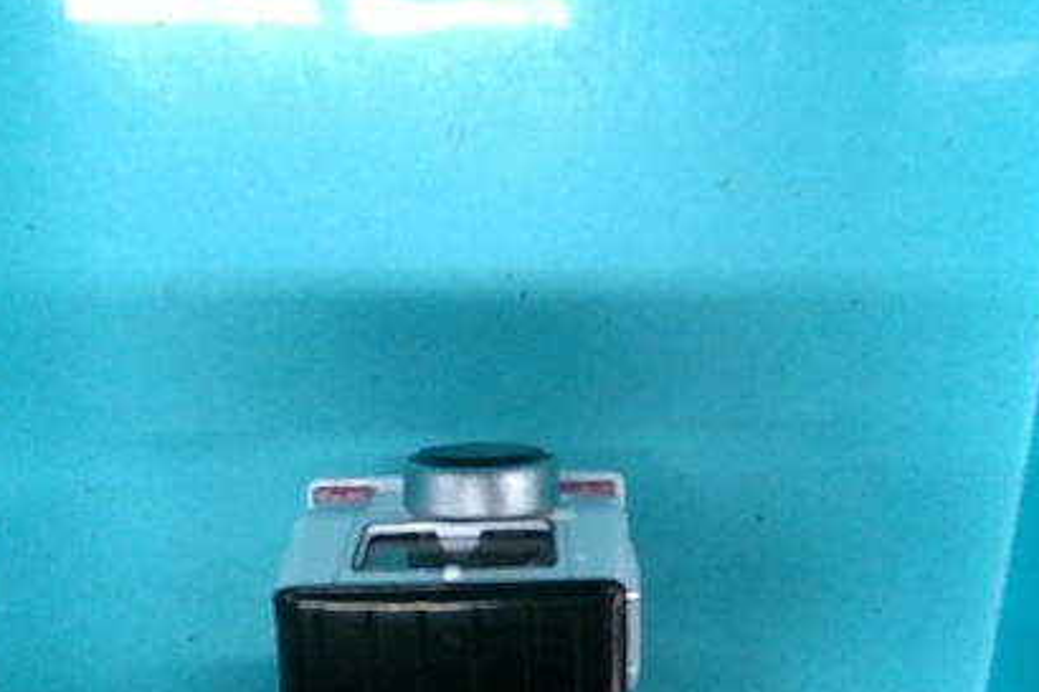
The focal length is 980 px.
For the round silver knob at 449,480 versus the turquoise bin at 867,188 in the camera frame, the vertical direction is down.
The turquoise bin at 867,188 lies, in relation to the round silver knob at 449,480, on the right side of it in the image.
